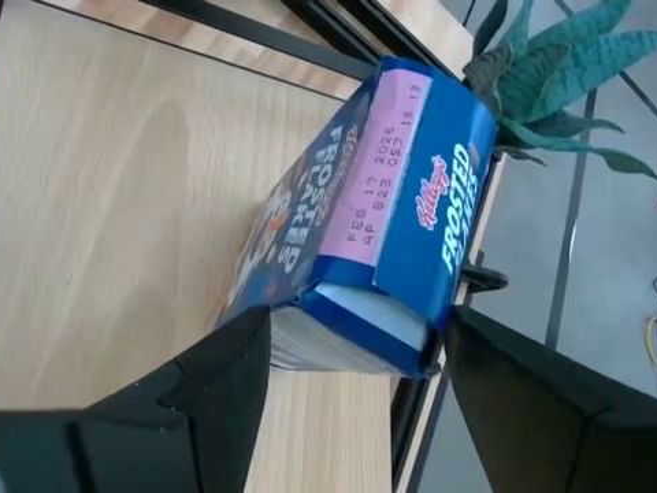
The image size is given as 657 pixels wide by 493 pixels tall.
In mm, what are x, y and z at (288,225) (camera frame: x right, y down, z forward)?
(-12, -6, 135)

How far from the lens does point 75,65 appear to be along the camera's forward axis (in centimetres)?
18.7

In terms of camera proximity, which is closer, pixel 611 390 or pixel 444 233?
pixel 611 390

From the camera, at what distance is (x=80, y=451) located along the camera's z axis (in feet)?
0.114

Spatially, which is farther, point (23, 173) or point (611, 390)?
point (23, 173)

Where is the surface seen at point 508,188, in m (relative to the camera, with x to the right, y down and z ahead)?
(0.755, -0.245, 1.884)

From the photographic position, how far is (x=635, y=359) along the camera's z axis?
213.3 centimetres

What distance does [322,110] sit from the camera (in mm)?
251

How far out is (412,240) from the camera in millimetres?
100

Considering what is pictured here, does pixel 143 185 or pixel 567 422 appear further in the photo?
pixel 143 185

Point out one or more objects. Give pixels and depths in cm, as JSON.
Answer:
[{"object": "green plant", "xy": [546, 69], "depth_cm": 33.3}, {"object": "blue cereal box", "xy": [377, 226], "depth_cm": 9.9}]

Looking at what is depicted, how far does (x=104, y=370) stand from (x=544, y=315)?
1.953 m

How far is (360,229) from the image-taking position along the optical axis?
9.9 cm

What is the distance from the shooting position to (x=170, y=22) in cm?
19.9

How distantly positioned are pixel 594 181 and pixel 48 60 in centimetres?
255.0

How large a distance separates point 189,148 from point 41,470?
0.189 metres

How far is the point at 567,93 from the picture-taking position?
35.8 cm

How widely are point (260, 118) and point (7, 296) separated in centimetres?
13.8
